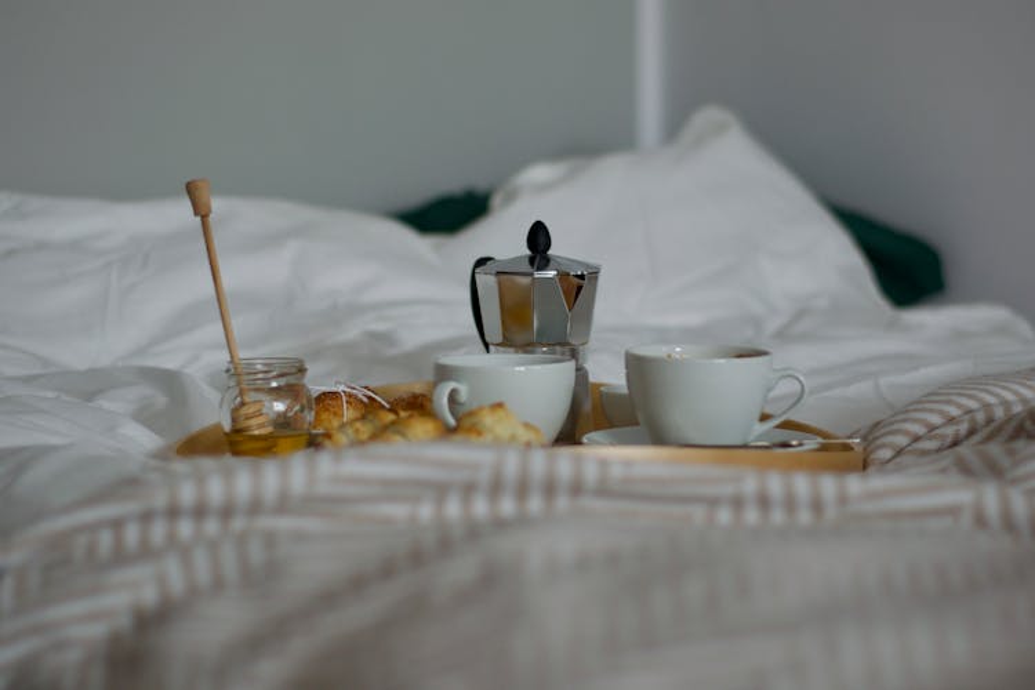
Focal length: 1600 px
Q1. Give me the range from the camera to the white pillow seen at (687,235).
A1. 185.1 cm

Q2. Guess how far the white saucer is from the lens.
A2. 107.0 cm

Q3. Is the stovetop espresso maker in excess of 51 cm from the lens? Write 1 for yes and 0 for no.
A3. 1

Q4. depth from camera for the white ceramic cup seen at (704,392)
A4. 101.3 cm

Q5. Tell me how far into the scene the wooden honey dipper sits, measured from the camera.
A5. 105.2 cm

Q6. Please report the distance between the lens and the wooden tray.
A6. 94.4 cm

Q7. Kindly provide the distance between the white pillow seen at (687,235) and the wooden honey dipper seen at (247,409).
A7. 89.9 cm

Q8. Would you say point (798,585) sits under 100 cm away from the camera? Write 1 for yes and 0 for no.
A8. 1

